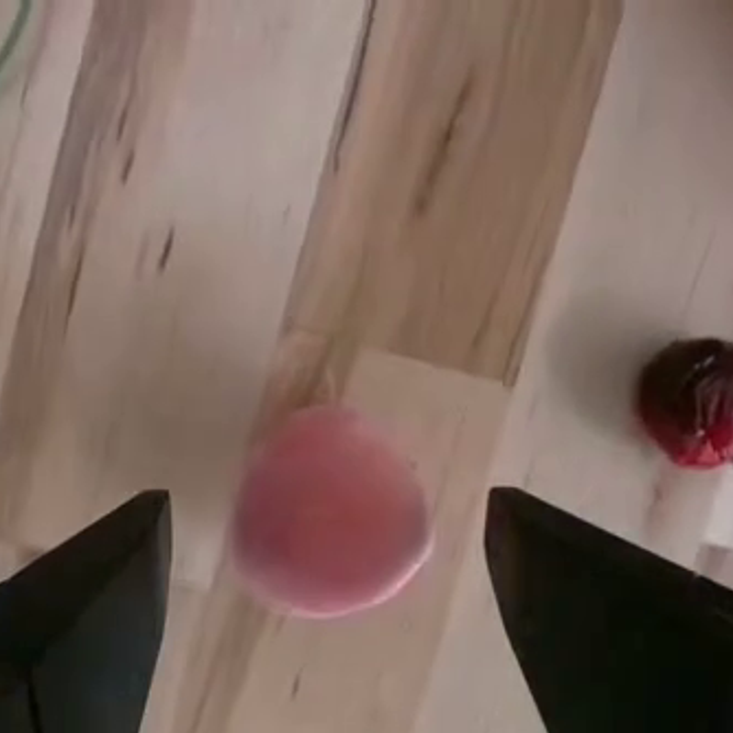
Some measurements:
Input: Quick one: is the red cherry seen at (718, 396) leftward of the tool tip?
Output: No
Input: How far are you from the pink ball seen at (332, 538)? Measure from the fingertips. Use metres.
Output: About 0.009 m.
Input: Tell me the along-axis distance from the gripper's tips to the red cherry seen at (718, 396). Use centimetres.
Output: Still 1.5 cm.
